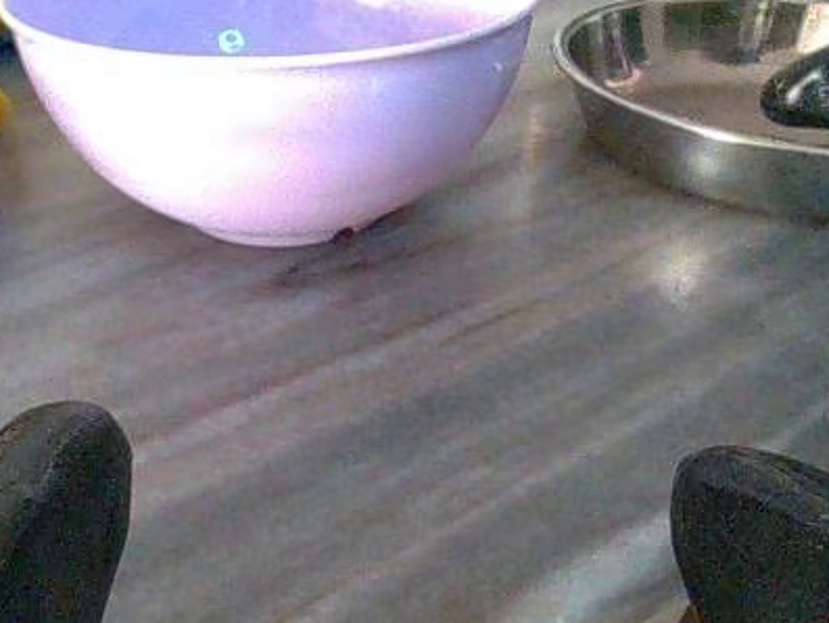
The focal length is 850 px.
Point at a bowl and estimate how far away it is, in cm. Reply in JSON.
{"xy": [264, 67], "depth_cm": 16.6}
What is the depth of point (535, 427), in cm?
17.5
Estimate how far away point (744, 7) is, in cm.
29.5
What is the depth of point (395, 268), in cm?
22.2
